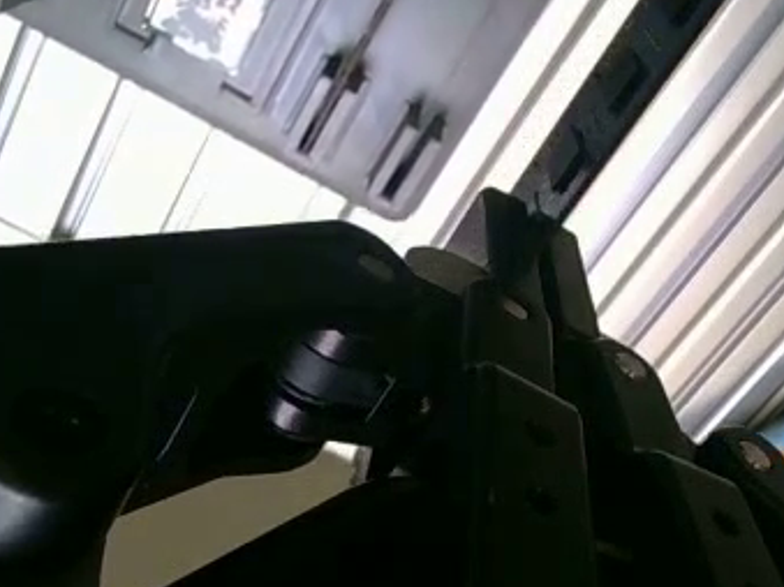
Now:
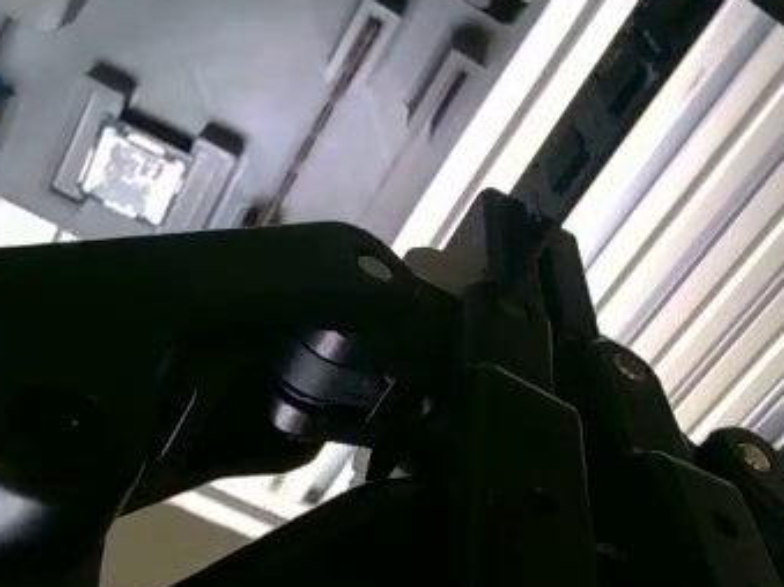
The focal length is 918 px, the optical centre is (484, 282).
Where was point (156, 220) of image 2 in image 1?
[231, 63]
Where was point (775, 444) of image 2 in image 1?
out of view
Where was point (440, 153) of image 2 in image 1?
out of view
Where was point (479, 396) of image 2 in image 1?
on the gripper
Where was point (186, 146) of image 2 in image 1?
out of view
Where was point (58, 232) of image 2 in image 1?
[119, 83]
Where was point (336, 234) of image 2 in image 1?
on the gripper
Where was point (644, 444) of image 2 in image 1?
on the gripper
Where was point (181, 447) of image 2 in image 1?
on the gripper
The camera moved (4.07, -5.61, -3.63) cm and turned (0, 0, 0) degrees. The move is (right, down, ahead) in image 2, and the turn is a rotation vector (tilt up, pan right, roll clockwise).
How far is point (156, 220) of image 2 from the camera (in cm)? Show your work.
Same point in image 1: (231, 63)
Lens distortion: small
Corrected for the turn = (231, 63) rotated by (0, 0, 0) degrees = (231, 63)
Parallax in y = 63 − 220 = -157 px
Pixels from centre = 63 − 282 = -219 px
Depth = (focal length × move down − pixels from centre × move ahead) ÷ parallax = (918 × (-5.61) − (-219) × (-3.63)) ÷ (-157) = (-5149.98 − 794.97) ÷ (-157) = -5944.95 ÷ (-157) = 37.9 cm
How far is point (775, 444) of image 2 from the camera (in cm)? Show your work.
Same point in image 1: out of view, so can't triangulate
Depth ≈ 45.0 cm
